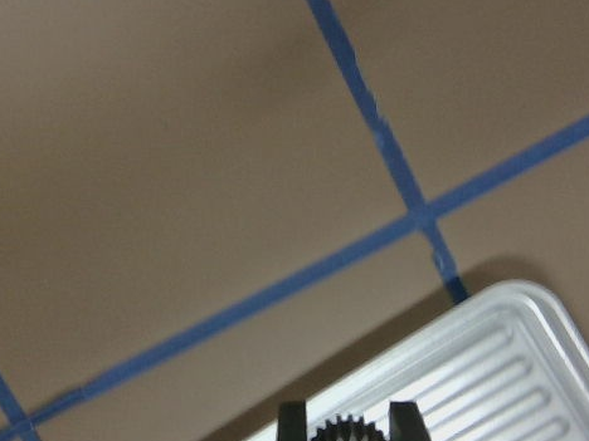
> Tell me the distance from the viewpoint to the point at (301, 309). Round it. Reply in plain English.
The point at (301, 309) appears at a camera distance of 30 cm.
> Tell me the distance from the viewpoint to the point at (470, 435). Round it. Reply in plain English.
The point at (470, 435) appears at a camera distance of 31 cm.
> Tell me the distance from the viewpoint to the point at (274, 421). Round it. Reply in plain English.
The point at (274, 421) appears at a camera distance of 31 cm.
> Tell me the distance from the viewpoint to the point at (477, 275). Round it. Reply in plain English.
The point at (477, 275) appears at a camera distance of 30 cm.
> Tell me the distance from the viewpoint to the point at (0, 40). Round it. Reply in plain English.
The point at (0, 40) appears at a camera distance of 29 cm.
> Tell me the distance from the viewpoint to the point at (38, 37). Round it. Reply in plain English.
The point at (38, 37) appears at a camera distance of 29 cm.
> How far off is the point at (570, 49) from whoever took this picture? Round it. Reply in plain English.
The distance between the lens and the point at (570, 49) is 28 cm.
